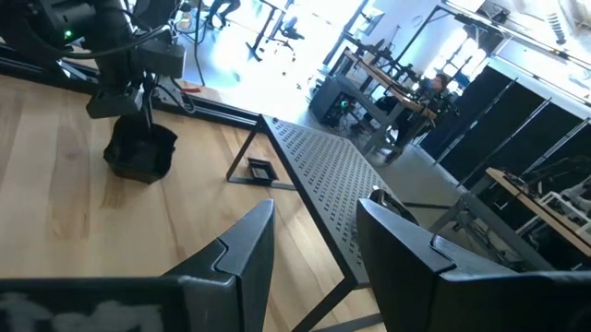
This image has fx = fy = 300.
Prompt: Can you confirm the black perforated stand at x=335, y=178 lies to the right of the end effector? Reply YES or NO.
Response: YES

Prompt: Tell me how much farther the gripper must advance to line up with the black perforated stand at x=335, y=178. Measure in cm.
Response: Roughly 34.1cm ahead of the tips.

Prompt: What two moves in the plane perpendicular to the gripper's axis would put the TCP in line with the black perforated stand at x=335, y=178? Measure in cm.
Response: Move the gripper 5.4cm right and 13.2cm down.

